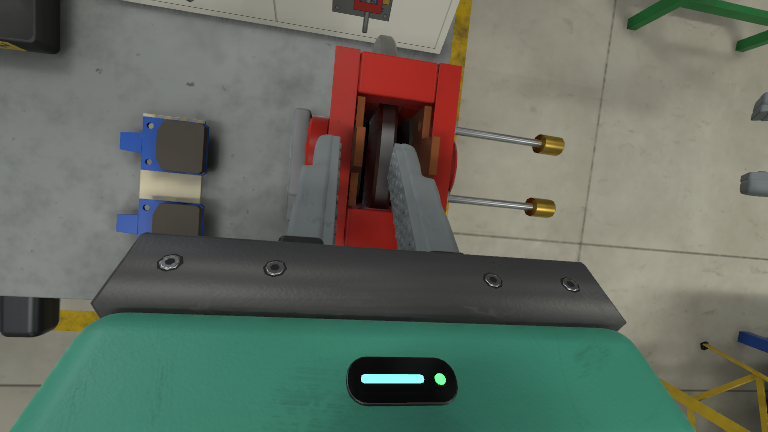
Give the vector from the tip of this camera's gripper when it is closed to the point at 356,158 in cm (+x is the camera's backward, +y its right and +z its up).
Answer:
(-0.3, -0.4, 0.0)

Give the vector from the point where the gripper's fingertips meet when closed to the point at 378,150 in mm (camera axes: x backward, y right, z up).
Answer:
(-45, 6, 12)

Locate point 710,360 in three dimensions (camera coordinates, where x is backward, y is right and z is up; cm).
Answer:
(-148.9, 147.6, -65.3)

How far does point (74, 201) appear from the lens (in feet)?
1.30

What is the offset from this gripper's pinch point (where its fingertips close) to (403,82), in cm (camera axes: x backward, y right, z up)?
(-2.3, 2.0, 4.6)

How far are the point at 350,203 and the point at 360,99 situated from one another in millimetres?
59

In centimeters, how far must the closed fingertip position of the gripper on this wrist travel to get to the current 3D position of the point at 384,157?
4.6

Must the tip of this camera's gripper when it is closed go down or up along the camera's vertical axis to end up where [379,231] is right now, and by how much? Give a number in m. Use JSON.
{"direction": "down", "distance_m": 0.038}

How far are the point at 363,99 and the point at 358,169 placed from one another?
0.04 metres

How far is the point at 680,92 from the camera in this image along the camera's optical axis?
1.35 metres

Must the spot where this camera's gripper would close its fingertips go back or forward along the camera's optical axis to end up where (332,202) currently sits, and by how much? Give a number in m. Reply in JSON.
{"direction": "back", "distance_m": 0.048}

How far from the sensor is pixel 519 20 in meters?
1.23

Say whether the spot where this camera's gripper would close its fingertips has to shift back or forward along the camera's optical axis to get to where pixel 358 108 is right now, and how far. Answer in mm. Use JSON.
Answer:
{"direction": "forward", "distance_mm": 23}

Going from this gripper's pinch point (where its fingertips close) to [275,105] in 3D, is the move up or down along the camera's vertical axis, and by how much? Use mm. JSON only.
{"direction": "up", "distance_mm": 112}

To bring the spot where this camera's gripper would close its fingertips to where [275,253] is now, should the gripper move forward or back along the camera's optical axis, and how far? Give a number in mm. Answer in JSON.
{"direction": "back", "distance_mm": 88}

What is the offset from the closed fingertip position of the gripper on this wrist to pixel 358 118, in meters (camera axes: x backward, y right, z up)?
(-0.024, -0.005, 0.026)

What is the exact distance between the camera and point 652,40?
1313 mm

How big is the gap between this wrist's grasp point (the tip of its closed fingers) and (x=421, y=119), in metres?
0.05

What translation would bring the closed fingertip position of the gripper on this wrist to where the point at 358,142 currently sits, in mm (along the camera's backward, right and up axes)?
(-2, -3, 8)
